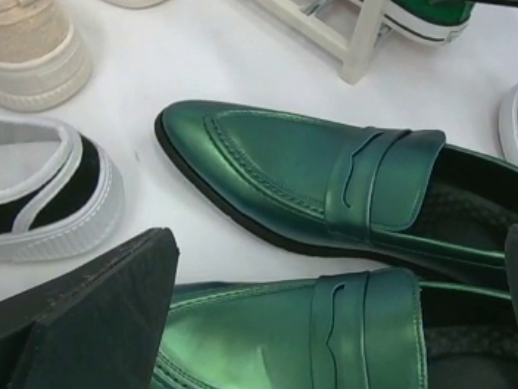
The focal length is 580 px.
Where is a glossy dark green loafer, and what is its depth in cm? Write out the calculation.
Position in the image: (395, 196)
Endpoints: (365, 256), (388, 130)
Span in the image = √((388 − 365)² + (256 − 130)²) = 128 px
Physical span ≈ 8.2 cm
Distance from the camera = focal length × physical span ÷ span in the image = 580 × 8.2 ÷ 128 = 37.2 cm
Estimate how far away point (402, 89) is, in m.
0.499
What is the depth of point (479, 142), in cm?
48.5
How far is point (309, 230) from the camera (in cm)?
37.0
